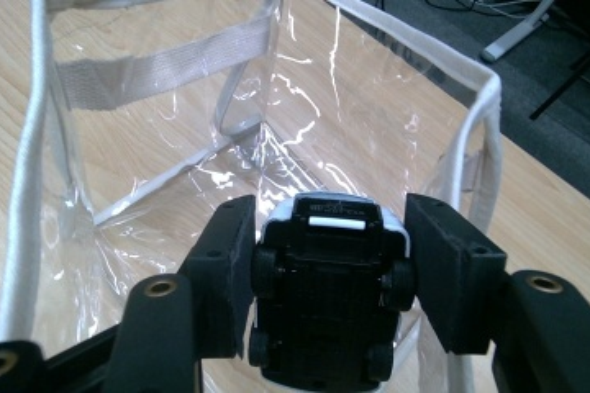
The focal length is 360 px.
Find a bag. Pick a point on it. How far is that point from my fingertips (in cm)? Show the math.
Where the fingertips would meet: at (329, 217), depth ~ 11.2 cm
Bag: at (331, 77), depth ~ 40.2 cm
Ahead = object depth - fingertip depth = 40.2 - 11.2 = 29.0 cm
Right of the fingertips ~ 2.6 cm
Down from the fingertips ~ -14.0 cm
Straight-line distance = sqrt(ahead**2 + right**2 + down**2) = sqrt(29.0**2 + 2.6**2 + (-14.0)**2) = 32.3 cm
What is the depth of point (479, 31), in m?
1.531
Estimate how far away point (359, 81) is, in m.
0.406
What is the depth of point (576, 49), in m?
1.571
